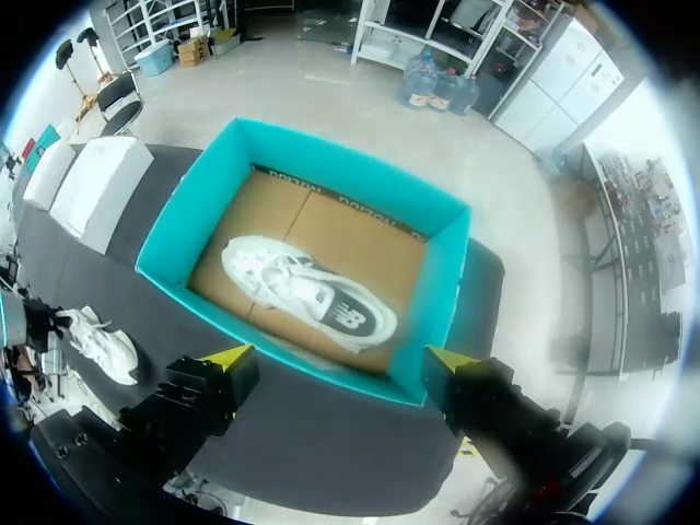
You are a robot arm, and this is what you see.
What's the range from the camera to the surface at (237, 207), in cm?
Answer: Approx. 41.0 centimetres
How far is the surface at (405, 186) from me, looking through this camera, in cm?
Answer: Approx. 32.5 centimetres
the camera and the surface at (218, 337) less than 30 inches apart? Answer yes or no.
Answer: Yes
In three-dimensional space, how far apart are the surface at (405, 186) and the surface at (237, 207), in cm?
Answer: Approx. 31.1 centimetres
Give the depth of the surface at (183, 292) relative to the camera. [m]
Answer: Approx. 0.282 metres
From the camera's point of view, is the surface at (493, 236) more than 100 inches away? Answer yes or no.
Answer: No
